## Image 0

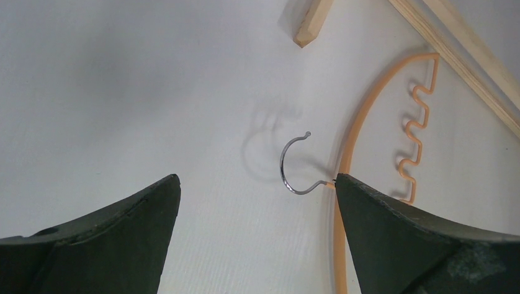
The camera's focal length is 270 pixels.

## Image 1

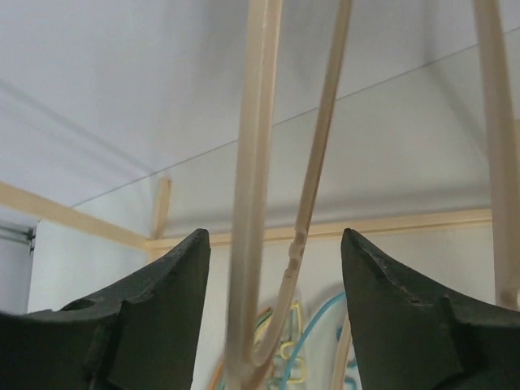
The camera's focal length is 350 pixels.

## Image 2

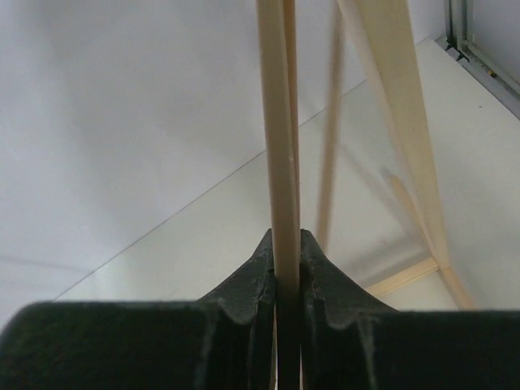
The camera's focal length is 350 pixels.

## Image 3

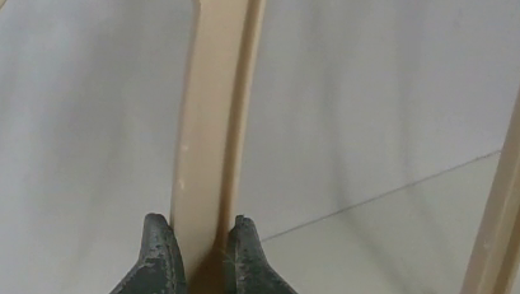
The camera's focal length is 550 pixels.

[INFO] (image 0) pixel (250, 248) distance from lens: 22.3 cm
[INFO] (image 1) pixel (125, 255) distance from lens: 68.4 cm
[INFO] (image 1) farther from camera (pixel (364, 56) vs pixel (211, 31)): pixel (364, 56)
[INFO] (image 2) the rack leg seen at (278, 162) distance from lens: 9.2 cm
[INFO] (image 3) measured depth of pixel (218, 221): 12.7 cm
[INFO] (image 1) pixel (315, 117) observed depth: 61.4 cm
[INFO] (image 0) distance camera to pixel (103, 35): 18.8 cm
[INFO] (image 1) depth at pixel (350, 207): 53.4 cm
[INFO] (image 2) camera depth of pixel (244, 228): 61.5 cm
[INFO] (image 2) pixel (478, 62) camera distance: 51.1 cm
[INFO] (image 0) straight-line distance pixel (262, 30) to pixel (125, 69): 12.4 cm
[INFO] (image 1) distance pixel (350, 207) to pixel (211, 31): 31.5 cm
